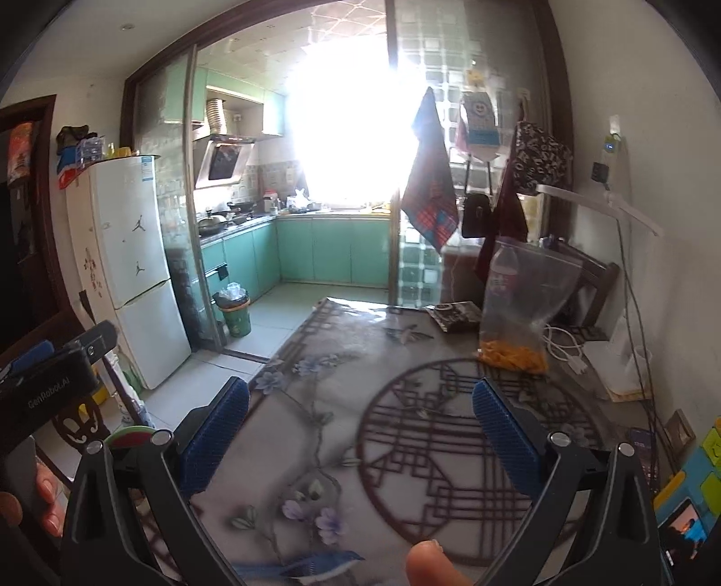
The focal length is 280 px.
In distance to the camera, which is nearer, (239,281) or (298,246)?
(239,281)

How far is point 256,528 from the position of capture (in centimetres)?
23.7

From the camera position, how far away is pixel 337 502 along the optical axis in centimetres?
28.4

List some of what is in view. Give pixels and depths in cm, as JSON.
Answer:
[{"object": "floral-clothed bench", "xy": [315, 406], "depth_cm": 44.8}, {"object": "dark crumpled foil wrapper", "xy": [453, 314], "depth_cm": 67.5}]

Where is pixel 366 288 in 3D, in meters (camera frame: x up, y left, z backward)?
(0.151, -0.055, -2.867)

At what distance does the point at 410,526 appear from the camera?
24.9 centimetres

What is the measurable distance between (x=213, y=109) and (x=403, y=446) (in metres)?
2.932

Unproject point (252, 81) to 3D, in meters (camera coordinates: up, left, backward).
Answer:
(2.290, 1.120, -2.012)

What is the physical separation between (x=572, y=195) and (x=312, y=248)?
106.58 inches

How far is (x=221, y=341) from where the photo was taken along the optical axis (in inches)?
72.44

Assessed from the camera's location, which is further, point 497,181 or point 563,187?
point 497,181

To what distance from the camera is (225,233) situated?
2.043 metres

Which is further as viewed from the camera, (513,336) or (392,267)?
(392,267)

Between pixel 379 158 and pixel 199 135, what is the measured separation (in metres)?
1.884

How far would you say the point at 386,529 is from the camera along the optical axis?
0.811 ft

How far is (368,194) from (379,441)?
290.6cm

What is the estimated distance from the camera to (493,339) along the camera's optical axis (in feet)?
1.785

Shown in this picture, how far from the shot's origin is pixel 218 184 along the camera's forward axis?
2.369 m
